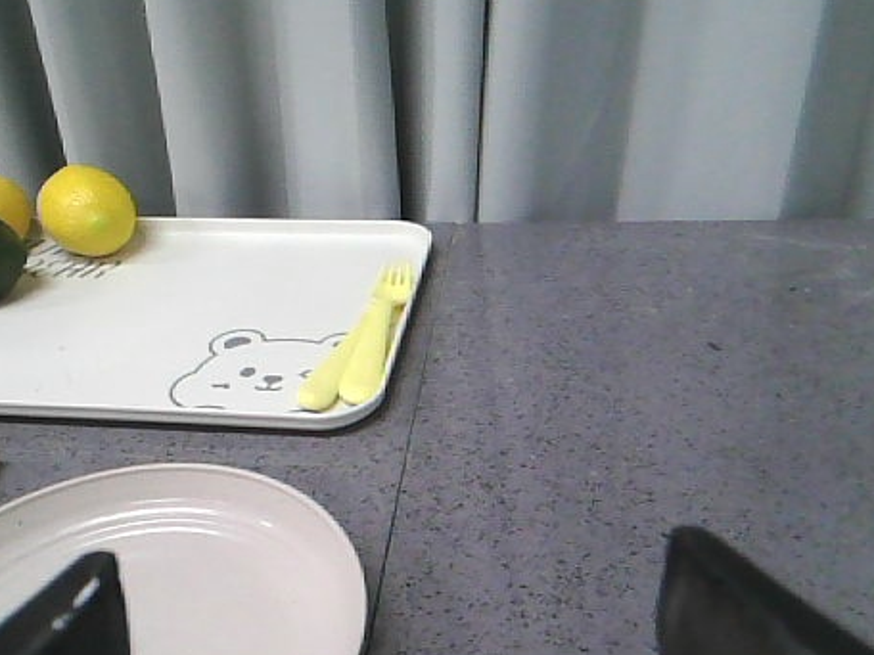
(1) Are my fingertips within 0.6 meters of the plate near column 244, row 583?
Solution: yes
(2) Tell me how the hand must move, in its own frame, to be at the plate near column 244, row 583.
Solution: left: 0.065 meters, then down: 0.165 meters, then forward: 0.246 meters
